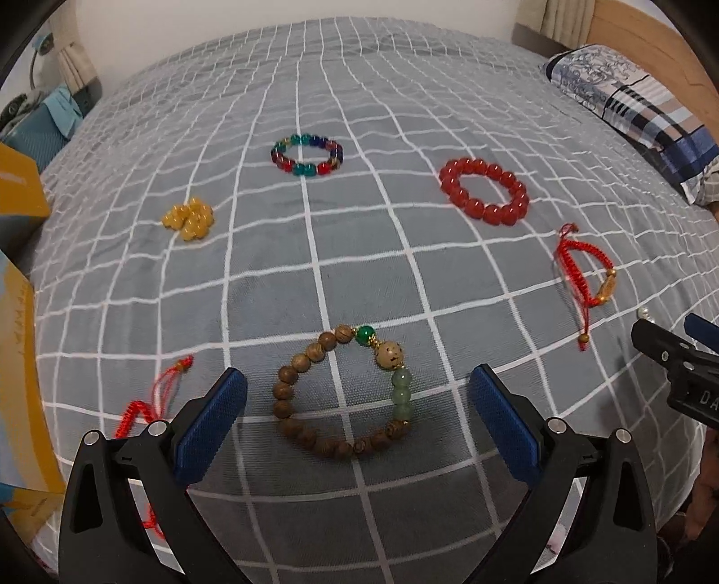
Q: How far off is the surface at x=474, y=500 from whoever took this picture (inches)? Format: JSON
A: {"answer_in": 3.4}
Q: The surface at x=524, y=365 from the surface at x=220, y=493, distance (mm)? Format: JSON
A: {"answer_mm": 155}
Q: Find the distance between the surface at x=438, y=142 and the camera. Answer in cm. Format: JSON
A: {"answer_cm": 21.6}
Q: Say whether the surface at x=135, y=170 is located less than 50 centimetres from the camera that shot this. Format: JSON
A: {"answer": true}
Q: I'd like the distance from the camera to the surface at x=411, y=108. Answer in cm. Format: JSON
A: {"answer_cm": 26.2}
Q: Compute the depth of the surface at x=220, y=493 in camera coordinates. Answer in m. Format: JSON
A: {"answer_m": 0.087}
